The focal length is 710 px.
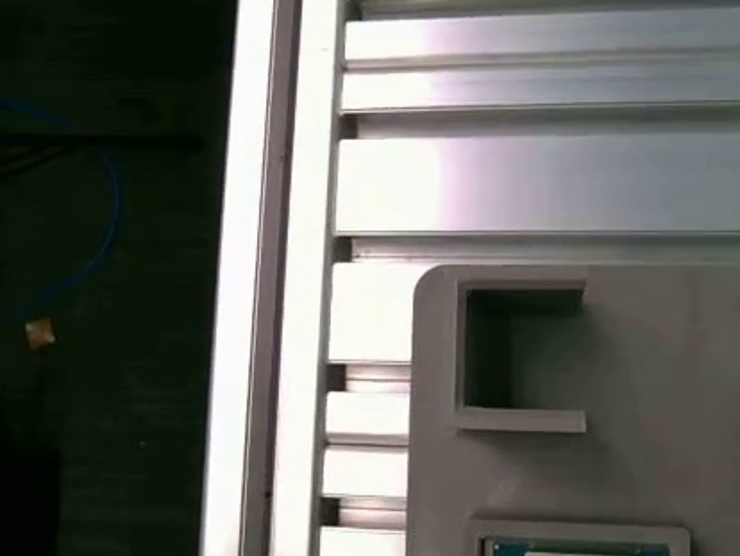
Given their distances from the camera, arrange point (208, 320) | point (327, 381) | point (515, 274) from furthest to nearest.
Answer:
point (208, 320), point (327, 381), point (515, 274)

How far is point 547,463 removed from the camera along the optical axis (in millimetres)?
189

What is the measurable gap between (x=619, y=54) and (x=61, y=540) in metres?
1.089

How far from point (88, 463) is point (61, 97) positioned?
22.73 inches

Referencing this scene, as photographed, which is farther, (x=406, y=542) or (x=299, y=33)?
(x=299, y=33)

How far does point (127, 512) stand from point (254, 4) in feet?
3.157

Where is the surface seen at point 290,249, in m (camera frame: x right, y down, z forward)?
(-0.024, -0.009, 0.224)

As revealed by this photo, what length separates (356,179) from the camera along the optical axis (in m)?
0.225

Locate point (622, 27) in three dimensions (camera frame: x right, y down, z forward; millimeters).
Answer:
(77, -77, 215)

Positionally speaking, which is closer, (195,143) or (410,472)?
(410,472)

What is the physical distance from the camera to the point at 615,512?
0.182 meters

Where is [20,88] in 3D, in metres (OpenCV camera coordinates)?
(-0.555, -0.300, 1.216)

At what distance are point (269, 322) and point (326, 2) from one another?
0.343 ft

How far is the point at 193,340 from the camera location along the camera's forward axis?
3.515 ft

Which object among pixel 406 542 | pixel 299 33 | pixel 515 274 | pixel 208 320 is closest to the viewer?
pixel 515 274

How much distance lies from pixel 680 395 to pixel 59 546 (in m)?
1.082

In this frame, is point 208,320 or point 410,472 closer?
point 410,472

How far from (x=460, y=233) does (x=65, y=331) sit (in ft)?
3.371

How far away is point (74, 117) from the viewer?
1.183 m

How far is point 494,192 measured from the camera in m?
0.214

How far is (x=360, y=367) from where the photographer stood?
0.707 feet

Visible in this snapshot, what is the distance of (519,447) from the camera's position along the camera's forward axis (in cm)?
19.1

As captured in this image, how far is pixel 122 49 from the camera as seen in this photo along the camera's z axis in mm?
1189
